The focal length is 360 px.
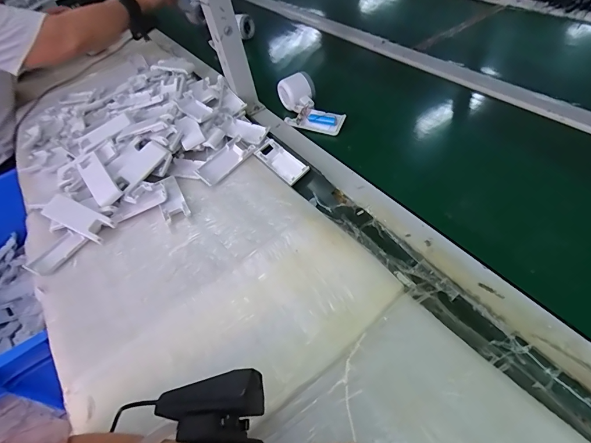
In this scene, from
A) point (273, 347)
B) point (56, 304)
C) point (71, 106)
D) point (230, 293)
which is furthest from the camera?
point (71, 106)

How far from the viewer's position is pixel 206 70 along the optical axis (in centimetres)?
87.2

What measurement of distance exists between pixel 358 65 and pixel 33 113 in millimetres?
773

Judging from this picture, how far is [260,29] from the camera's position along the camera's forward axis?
1.02m

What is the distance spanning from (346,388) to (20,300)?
787 mm

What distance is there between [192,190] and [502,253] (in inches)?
17.26

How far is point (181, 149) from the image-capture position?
0.61 metres

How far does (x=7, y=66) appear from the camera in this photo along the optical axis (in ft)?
2.53

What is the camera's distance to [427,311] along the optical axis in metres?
0.38

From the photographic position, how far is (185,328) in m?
0.41

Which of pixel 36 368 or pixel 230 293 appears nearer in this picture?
pixel 230 293

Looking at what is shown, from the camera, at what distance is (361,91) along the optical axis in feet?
3.03

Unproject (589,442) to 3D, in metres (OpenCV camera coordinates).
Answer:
(0.230, 0.173, 0.281)

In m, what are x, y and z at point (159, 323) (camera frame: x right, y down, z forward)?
(-0.156, 0.117, 0.422)

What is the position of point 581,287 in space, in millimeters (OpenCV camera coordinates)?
(308, 71, 388)

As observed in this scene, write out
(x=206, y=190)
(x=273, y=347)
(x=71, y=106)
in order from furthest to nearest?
(x=71, y=106), (x=206, y=190), (x=273, y=347)

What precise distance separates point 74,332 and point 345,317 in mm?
319

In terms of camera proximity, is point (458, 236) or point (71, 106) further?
point (71, 106)

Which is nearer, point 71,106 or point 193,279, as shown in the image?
point 193,279

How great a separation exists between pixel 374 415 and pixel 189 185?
0.42 meters

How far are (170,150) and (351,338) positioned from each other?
420mm

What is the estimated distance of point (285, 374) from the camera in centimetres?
35.4

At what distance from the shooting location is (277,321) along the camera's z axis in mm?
391
